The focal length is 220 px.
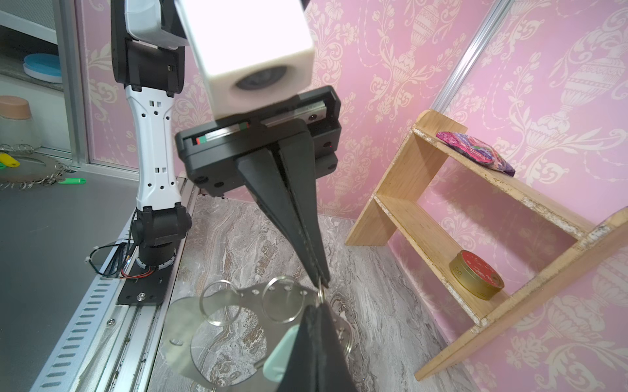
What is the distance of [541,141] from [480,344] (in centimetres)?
48.9

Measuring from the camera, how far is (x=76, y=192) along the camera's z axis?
530 millimetres

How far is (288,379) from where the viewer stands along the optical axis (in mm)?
59

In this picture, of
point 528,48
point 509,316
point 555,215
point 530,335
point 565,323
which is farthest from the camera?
point 528,48

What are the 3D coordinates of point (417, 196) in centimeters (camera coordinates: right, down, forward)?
(35.7, 1.7, 77.1)

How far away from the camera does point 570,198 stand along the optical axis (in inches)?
19.23

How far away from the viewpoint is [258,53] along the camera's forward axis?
61 mm

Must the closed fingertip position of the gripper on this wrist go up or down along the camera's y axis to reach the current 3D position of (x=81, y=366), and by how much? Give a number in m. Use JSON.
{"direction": "down", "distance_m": 0.190}

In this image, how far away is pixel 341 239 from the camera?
2.657 ft

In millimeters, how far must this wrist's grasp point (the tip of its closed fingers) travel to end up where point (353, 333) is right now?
524

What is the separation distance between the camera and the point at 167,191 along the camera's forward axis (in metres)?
0.40

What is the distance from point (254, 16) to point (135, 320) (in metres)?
0.52

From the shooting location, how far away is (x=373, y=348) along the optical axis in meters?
0.52

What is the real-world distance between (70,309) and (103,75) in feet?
1.63

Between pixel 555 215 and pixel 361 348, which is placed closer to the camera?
pixel 555 215

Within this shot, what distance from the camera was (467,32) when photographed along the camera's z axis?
709mm

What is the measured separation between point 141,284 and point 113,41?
0.39 meters

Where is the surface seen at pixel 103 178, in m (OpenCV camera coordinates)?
(-0.573, -0.031, 0.594)

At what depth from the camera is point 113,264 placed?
17.37 inches

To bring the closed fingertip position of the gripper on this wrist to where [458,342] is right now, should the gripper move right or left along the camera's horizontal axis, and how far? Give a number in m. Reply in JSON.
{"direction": "right", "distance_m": 0.286}

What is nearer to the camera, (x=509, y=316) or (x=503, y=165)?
(x=509, y=316)

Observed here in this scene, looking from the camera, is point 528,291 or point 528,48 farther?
point 528,48

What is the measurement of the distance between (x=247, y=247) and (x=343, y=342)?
0.33 metres

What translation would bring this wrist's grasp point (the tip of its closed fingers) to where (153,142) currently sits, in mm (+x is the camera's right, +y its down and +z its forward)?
(-271, -127, 275)

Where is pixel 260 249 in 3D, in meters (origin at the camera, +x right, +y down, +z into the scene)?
(-0.155, 0.155, 0.623)

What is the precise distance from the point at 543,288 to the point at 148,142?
0.70 meters

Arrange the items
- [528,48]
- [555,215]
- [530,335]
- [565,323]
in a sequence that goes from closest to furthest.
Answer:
[555,215], [565,323], [530,335], [528,48]
